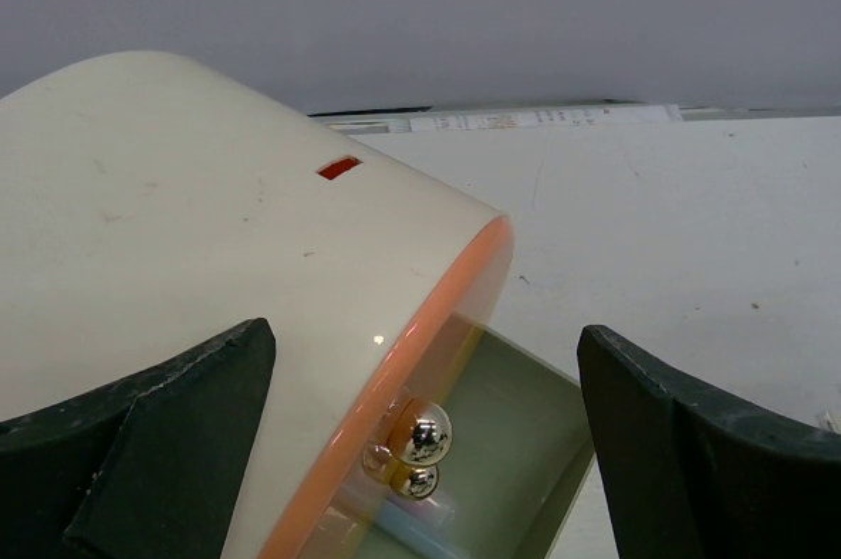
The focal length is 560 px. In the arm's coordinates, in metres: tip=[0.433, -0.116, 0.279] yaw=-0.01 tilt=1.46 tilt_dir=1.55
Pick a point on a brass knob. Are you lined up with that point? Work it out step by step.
Brass knob: pixel (412, 481)
Where the gripper would land, going straight down: (420, 350)
Error right in the picture: about 0.009 m
Error up in the picture: about -0.012 m
Picture right, in the arm's axes = (cos(yaw), sin(yaw)) = (cos(-0.01), sin(-0.01)) = (1.000, -0.010)
Picture up, in the arm's axes = (-sin(yaw), cos(yaw)) = (0.010, 1.000)
Move = error right * picture right + error up * picture up = 0.009 * (1.000, -0.010) + (-0.012) * (0.010, 1.000) = (0.009, -0.012) m
New position = tip + move = (0.433, -0.116) + (0.009, -0.012) = (0.442, -0.128) m
Length of the move = sqrt(0.009^2 + (-0.012)^2) = 0.015 m
Lined up (within 0.02 m)? 0.015 < 0.02, so yes
